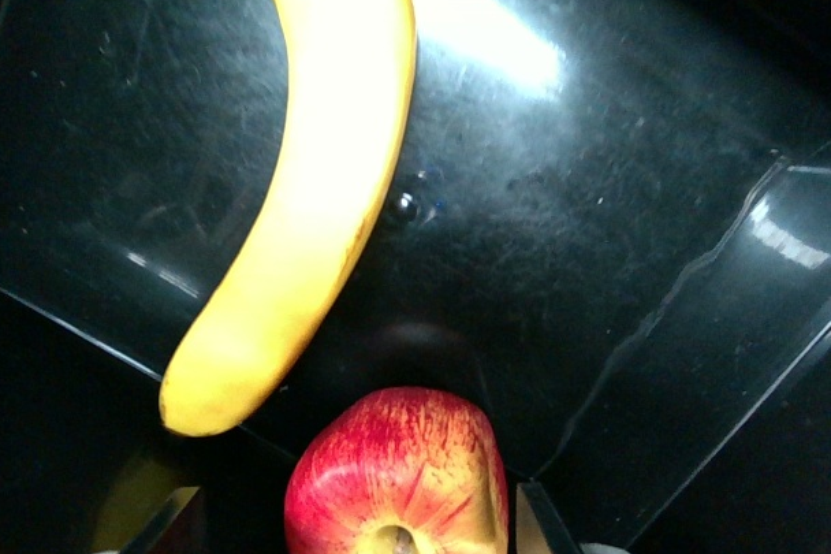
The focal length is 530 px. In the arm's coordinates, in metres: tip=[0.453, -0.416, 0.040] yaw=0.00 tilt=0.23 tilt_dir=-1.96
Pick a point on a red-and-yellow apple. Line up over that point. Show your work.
Red-and-yellow apple: pixel (401, 524)
Going straight down, the gripper lands at: (364, 497)
Offset right in the image ≈ 0.013 m
Offset up in the image ≈ 0.004 m
Image right, in the arm's axes = (cos(yaw), sin(yaw)) = (cos(0.00), sin(0.00)) = (1.000, 0.000)
Image up, in the arm's axes = (-sin(yaw), cos(yaw)) = (0.000, 1.000)
Move = offset right × image right + offset up × image up = 0.013 × (1.000, 0.000) + 0.004 × (0.000, 1.000) = (0.013, 0.004) m
New position = tip + move = (0.453, -0.416) + (0.013, 0.004) = (0.466, -0.412) m
Length of the move = √(0.013² + 0.004²) = 0.014 m
Already lined up (within 0.02 m)? 0.014 < 0.02, so yes
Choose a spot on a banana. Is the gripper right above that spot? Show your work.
Banana: pixel (320, 183)
Going straight down, the gripper lands at: (364, 497)
Offset right in the image ≈ -0.009 m
Offset up in the image ≈ 0.095 m
Image right, in the arm's axes = (cos(yaw), sin(yaw)) = (cos(0.00), sin(0.00)) = (1.000, 0.000)
Image up, in the arm's axes = (-sin(yaw), cos(yaw)) = (0.000, 1.000)
Move = offset right × image right + offset up × image up = -0.009 × (1.000, 0.000) + 0.095 × (0.000, 1.000) = (-0.009, 0.095) m
New position = tip + move = (0.453, -0.416) + (-0.009, 0.095) = (0.444, -0.321) m
Length of the move = √((-0.009)² + 0.095²) = 0.095 m
Lined up (within 0.02 m)? 0.095 ≥ 0.02, so no
